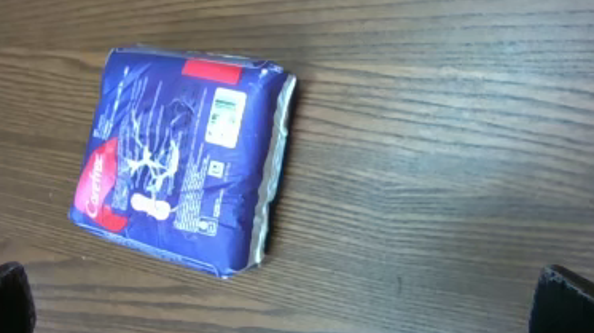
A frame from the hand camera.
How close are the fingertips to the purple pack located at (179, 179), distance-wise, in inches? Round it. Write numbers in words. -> Nine inches
